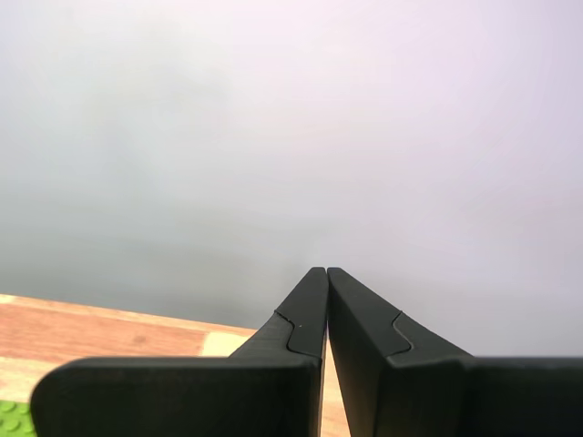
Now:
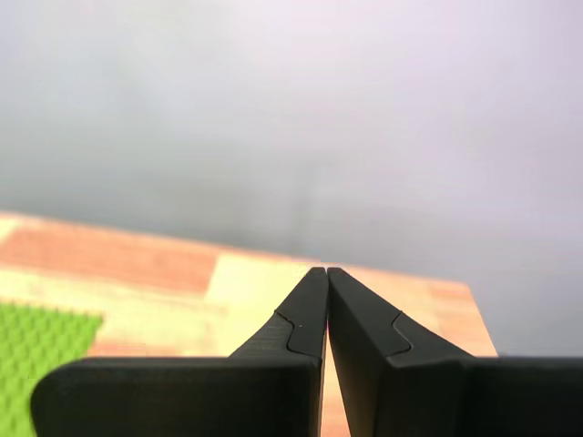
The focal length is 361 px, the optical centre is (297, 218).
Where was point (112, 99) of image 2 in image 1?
[103, 168]
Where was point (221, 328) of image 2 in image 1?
hidden
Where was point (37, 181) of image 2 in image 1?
[19, 252]
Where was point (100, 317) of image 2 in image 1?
hidden
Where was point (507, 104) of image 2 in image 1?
[500, 164]
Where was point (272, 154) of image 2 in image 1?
[266, 219]
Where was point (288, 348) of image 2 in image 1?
on the gripper
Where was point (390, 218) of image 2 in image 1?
[390, 282]
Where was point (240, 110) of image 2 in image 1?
[233, 176]
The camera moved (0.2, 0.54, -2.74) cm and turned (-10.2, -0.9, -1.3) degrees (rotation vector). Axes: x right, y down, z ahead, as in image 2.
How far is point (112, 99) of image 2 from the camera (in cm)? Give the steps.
In image 1: (103, 168)
Lens distortion: small
With the camera's turn undone = (103, 168) rotated by (10.2, 0.9, 1.3) degrees = (104, 96)
Shift in x = 104 - 112 = -8 px, too small to triangulate
Depth by eye ≈ 64.5 cm
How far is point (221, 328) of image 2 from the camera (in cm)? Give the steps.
In image 1: hidden, so can't triangulate
Depth by eye ≈ 41.2 cm
